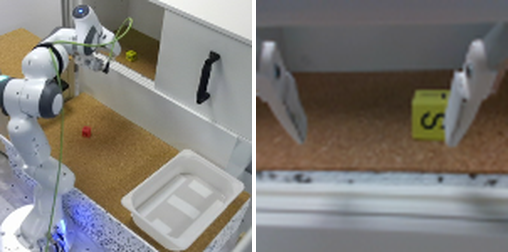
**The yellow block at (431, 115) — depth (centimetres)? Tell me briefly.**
Approximately 26.0cm.

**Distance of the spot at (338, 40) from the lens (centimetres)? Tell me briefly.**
About 51.4cm from the camera.

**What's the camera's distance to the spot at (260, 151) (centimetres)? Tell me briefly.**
Maybe 26.5cm.

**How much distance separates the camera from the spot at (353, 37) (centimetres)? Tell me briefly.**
About 51.0cm.

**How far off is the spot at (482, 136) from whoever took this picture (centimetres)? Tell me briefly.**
About 27.0cm.

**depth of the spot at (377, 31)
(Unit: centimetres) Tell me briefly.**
Close to 50.2cm.

